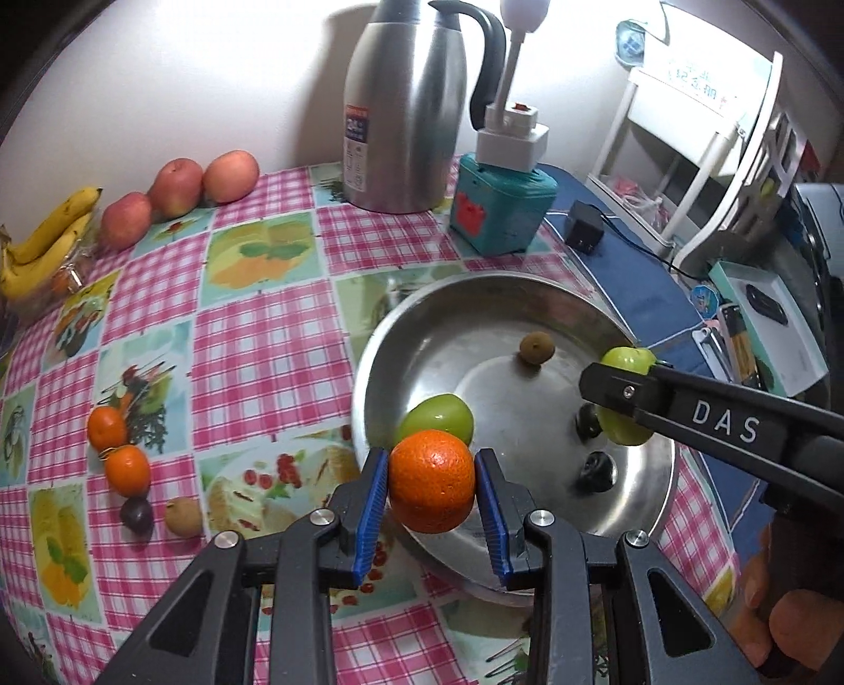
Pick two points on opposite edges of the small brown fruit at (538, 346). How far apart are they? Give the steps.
Actual size ≈ 2.6 cm
Opposite edges: (521, 358), (551, 338)
Apparent size = √((551 − 521)² + (358 − 338)²) = 36 px
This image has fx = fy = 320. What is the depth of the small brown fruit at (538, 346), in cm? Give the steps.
Depth = focal length × actual size / apparent size = 320 × 2.6 / 36 = 23.1 cm
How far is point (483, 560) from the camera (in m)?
0.158
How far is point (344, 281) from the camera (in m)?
0.254
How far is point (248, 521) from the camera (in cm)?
15.5
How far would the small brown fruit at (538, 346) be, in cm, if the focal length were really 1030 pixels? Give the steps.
Depth = focal length × actual size / apparent size = 1030 × 2.6 / 36 = 74.4 cm
